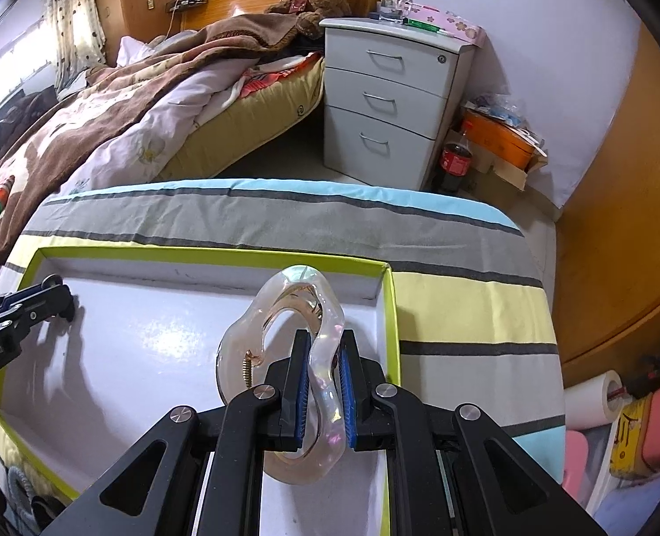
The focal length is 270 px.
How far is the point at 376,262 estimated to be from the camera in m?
0.127

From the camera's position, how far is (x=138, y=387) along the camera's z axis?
11.4 cm

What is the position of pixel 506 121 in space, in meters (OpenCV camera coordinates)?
(0.648, -0.535, 0.730)

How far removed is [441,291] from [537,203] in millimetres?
1234

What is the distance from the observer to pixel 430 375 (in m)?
0.131

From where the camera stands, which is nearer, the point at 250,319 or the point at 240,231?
the point at 250,319

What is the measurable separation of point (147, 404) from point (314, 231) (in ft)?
0.492

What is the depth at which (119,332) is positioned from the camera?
129mm

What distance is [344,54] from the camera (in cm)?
60.6

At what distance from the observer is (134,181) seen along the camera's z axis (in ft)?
1.300

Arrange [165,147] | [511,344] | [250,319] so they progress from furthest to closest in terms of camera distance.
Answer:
[165,147] > [511,344] > [250,319]

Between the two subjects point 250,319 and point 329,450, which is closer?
point 329,450

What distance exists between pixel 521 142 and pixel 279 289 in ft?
3.276

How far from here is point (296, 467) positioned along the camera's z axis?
86 millimetres

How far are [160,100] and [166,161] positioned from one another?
15.7cm

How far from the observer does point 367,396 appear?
0.244 feet

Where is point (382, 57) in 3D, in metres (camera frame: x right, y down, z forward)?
(0.146, -0.571, 0.563)
